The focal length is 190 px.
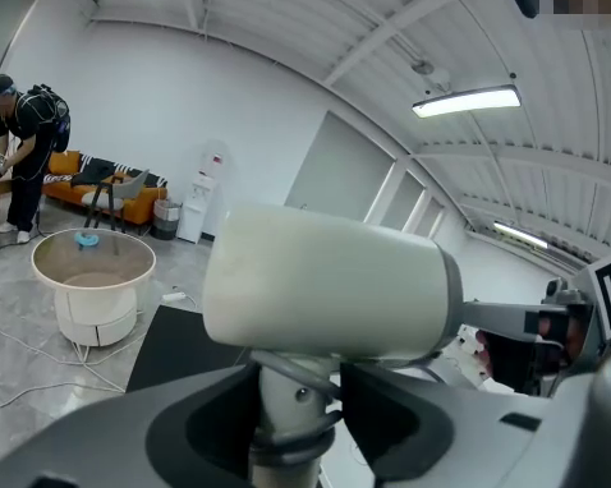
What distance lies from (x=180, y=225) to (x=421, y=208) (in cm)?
408.4

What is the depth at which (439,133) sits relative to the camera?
2.318 metres

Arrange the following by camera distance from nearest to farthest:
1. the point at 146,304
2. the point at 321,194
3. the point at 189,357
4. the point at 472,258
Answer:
the point at 189,357 → the point at 146,304 → the point at 321,194 → the point at 472,258

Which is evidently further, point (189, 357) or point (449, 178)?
point (449, 178)

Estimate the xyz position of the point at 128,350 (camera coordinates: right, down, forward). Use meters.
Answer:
(-0.865, 0.488, 0.633)

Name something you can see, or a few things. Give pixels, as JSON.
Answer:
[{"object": "hair dryer", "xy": [330, 290]}, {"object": "person", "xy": [18, 138]}]

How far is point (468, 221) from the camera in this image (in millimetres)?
4042

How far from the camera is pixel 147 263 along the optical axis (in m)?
0.817

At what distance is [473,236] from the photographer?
159.71 inches

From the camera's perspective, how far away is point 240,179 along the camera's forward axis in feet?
7.966

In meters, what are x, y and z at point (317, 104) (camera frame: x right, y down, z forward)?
(0.180, -1.961, 2.456)

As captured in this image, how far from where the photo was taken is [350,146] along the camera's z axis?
2849 millimetres

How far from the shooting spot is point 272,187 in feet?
8.549

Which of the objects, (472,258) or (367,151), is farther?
(472,258)

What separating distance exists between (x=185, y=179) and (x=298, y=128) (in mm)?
1601

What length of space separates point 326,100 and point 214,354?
10.445 feet

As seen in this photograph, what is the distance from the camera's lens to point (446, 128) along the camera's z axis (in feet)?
6.951

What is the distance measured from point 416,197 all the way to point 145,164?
439.6 centimetres
